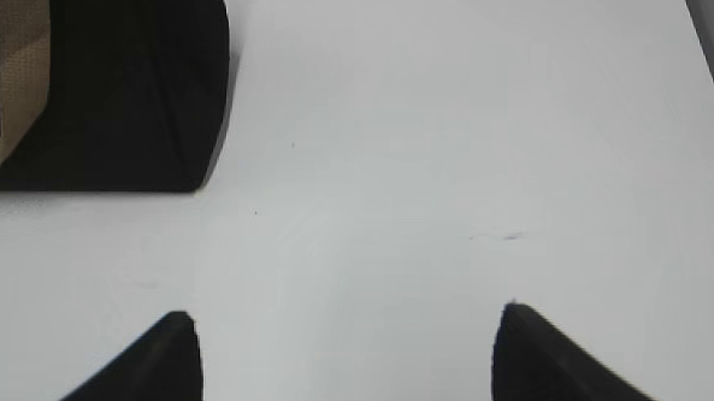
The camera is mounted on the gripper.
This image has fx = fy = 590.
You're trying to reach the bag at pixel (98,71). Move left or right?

left

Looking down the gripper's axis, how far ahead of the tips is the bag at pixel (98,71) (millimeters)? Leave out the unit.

262

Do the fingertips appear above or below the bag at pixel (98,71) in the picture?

below

